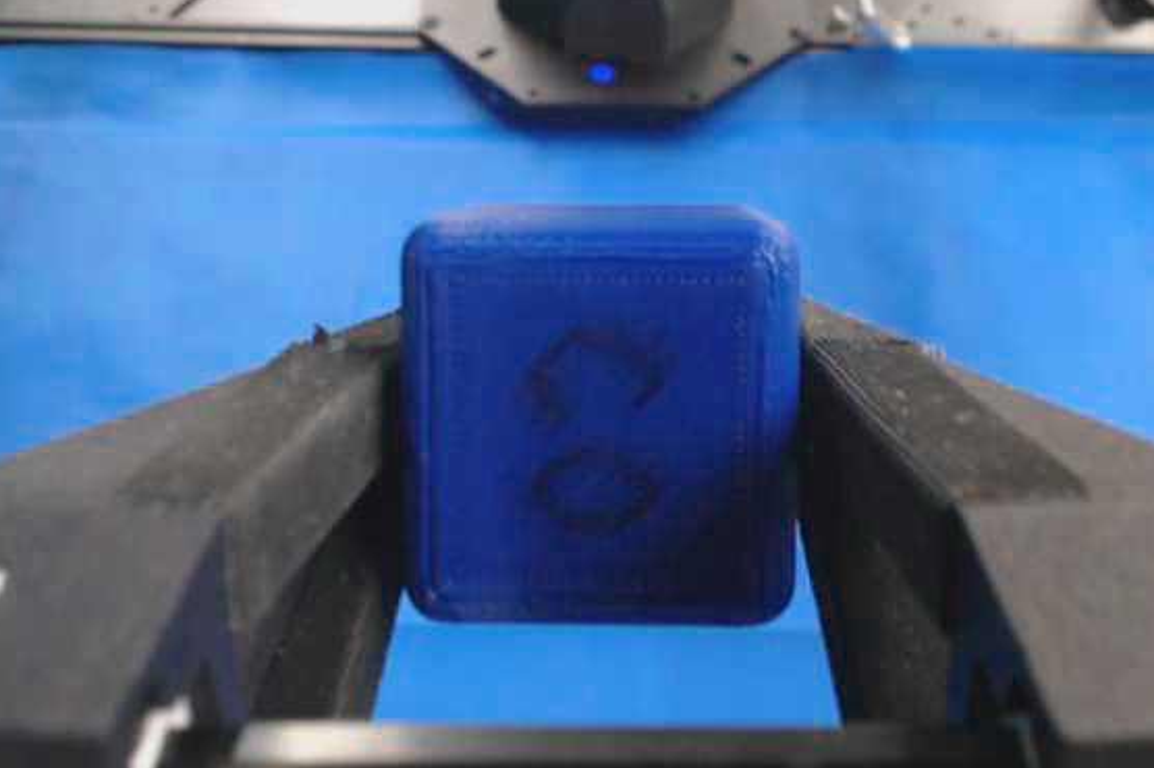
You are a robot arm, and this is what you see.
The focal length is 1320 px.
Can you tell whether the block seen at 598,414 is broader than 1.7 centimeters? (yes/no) Yes.
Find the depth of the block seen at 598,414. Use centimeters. 13.0
